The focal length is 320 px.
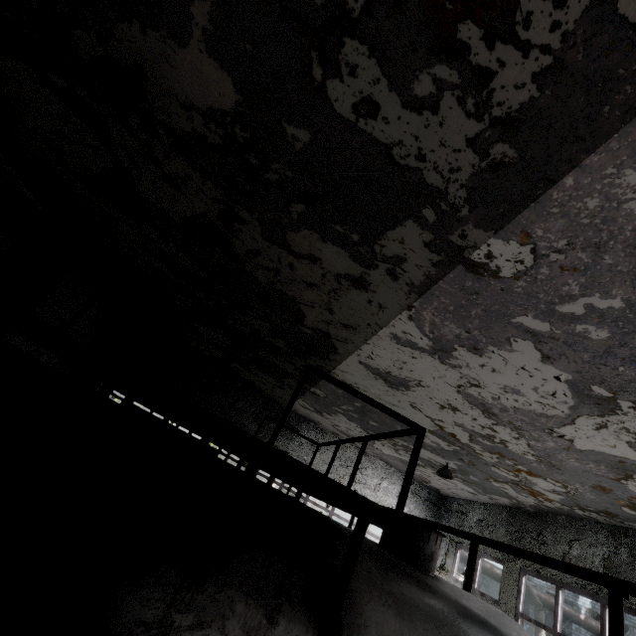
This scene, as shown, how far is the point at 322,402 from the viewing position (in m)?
12.0

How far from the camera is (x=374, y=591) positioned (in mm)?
2895

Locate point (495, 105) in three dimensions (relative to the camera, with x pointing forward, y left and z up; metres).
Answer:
(2.56, -1.43, 1.71)

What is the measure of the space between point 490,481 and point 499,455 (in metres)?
3.01

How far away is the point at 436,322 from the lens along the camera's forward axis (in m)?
5.11

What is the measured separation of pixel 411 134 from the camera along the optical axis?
9.86ft

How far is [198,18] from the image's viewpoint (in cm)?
300

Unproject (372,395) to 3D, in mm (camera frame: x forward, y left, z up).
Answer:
(9008, -1534, -2182)

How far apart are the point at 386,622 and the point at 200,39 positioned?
18.5ft

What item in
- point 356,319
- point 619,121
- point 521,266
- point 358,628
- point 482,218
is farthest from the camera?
point 356,319

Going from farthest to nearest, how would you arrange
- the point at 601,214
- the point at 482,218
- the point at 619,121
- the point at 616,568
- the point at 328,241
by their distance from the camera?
the point at 616,568
the point at 328,241
the point at 482,218
the point at 601,214
the point at 619,121

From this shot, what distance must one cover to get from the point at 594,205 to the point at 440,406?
5775 millimetres

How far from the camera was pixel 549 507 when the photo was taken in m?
10.2

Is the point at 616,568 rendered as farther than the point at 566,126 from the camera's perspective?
Yes

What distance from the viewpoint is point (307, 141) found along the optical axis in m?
3.54

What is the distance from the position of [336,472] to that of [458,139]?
49.9 ft

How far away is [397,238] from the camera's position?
407 centimetres

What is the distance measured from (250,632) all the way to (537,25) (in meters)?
4.57

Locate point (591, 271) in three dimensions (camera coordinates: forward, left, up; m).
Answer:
(3.32, -2.86, 0.48)

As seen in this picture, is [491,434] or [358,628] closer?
[358,628]

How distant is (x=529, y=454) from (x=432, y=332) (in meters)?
4.91

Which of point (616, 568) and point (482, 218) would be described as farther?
point (616, 568)

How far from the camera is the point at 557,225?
3.09 m
